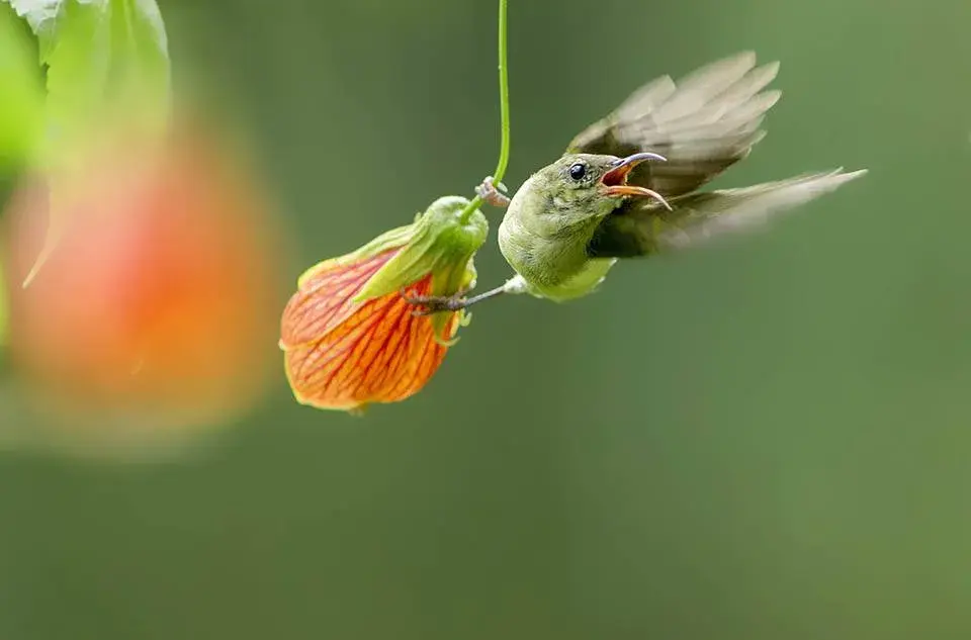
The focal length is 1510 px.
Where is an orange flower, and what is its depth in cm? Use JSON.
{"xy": [373, 313], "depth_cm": 31.1}
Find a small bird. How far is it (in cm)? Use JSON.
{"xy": [643, 185], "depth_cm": 26.9}
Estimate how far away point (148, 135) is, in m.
0.264
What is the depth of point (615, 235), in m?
0.276
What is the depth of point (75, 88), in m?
0.258
